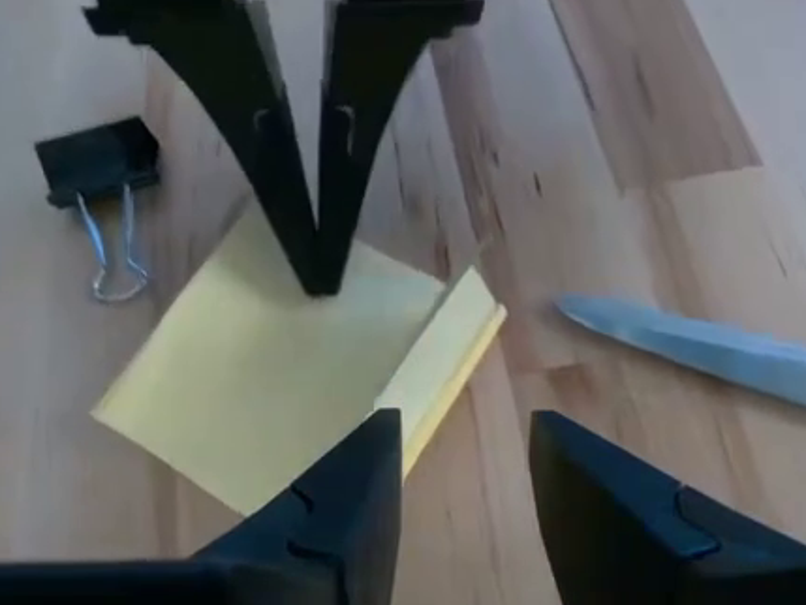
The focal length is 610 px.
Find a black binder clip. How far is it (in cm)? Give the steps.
Location: (96, 160)
Edge pixels: (91, 128), (135, 295)
Size in pixels = √((135 - 91)² + (295 - 128)²) = 173 px
True size ≈ 5.4 cm
Depth = focal length × true size / size in pixels = 610 × 5.4 / 173 = 19.0 cm
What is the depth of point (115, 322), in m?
0.173
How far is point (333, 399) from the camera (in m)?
0.161
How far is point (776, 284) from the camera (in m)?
0.162
